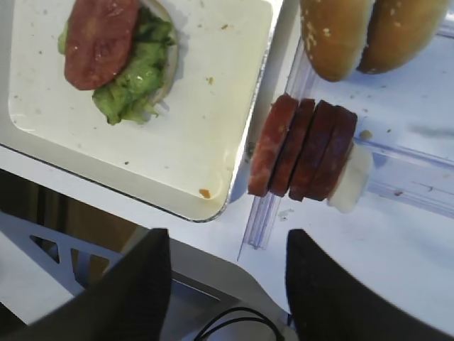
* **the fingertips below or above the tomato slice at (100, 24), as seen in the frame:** below
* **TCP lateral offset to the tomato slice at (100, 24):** left by 4in
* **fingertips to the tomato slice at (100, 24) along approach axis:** 7in
